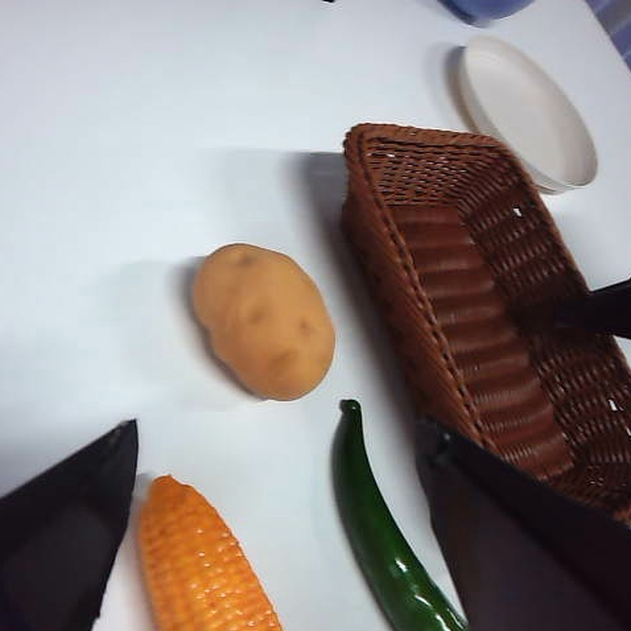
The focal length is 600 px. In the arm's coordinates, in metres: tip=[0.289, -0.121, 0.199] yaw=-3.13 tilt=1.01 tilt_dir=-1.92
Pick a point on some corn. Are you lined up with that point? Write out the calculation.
Corn: at (202, 563)
Where the gripper would land if it went straight down: (83, 567)
Gap right in the picture ≈ 0.038 m
Gap up in the picture ≈ -0.002 m
Picture right, in the arm's axes = (cos(yaw), sin(yaw)) = (cos(-3.13), sin(-3.13)) = (-1.000, -0.012)
Picture up, in the arm's axes = (-sin(yaw), cos(yaw)) = (0.012, -1.000)
Move = gap right × picture right + gap up × picture up = 0.038 × (-1.000, -0.012) + (-0.002) × (0.012, -1.000) = (-0.038, 0.002) m
New position = tip + move = (0.289, -0.121) + (-0.038, 0.002) = (0.251, -0.119) m
Length of the move = √((-0.038)² + 0.002²) = 0.038 m
Lined up (within 0.02 m)? 0.038 ≥ 0.02, so no
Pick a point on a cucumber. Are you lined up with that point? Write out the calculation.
Cucumber: at (380, 530)
Where the gripper would land if it went straight down: (83, 567)
Gap right in the picture ≈ 0.144 m
Gap up in the picture ≈ 0.024 m
Picture right, in the arm's axes = (cos(yaw), sin(yaw)) = (cos(-3.13), sin(-3.13)) = (-1.000, -0.012)
Picture up, in the arm's axes = (-sin(yaw), cos(yaw)) = (0.012, -1.000)
Move = gap right × picture right + gap up × picture up = 0.144 × (-1.000, -0.012) + 0.024 × (0.012, -1.000) = (-0.144, -0.026) m
New position = tip + move = (0.289, -0.121) + (-0.144, -0.026) = (0.145, -0.147) m
Length of the move = √((-0.144)² + (-0.026)²) = 0.146 m
Lined up (within 0.02 m)? 0.146 ≥ 0.02, so no
